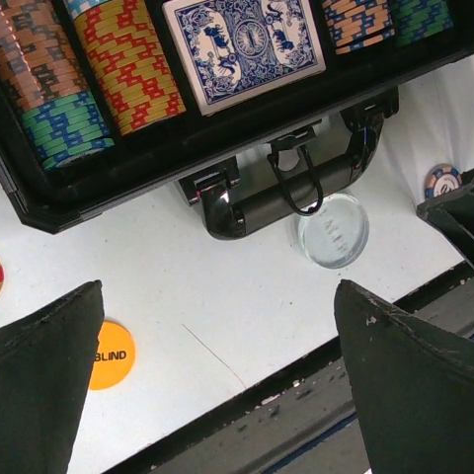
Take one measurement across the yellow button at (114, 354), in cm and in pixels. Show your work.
Actual size ≈ 4.3 cm
Edge pixels: (109, 387), (120, 326)
Size in the image = √((120 − 109)² + (387 − 326)²) = 62 px
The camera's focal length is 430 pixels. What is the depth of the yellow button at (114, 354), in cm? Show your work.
Depth = focal length × actual size ÷ size in the image = 430 × 4.3 ÷ 62 = 29.8 cm
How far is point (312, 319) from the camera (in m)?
0.333
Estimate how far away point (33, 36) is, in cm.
19.9
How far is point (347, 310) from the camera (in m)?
0.133
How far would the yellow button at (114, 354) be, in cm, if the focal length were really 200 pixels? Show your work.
Depth = focal length × actual size ÷ size in the image = 200 × 4.3 ÷ 62 = 13.9 cm
